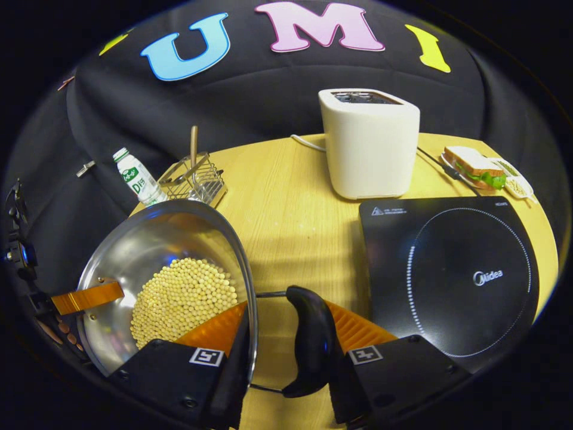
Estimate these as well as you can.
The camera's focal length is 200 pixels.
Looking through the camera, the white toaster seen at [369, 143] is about 8.2 in away.
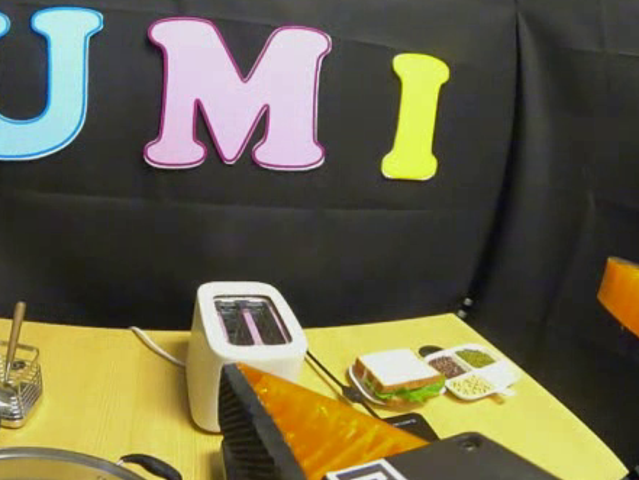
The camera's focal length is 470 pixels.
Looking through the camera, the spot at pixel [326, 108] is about 35.2 in away.
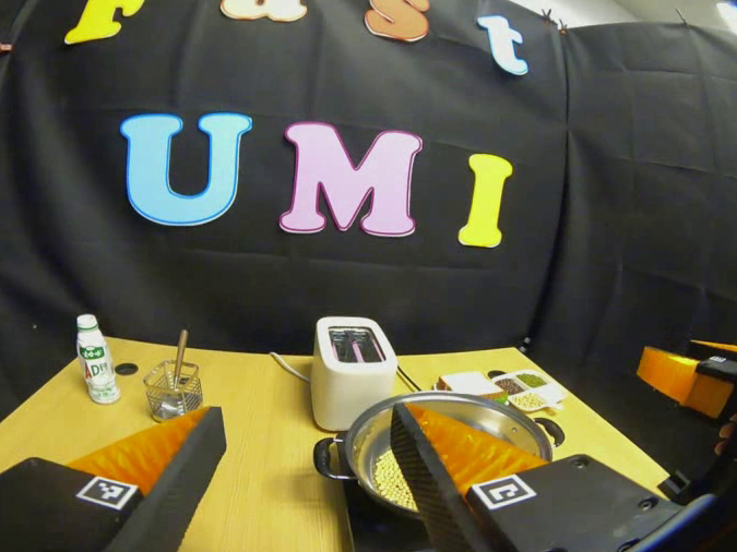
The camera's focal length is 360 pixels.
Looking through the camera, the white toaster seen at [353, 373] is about 20.3 in away.
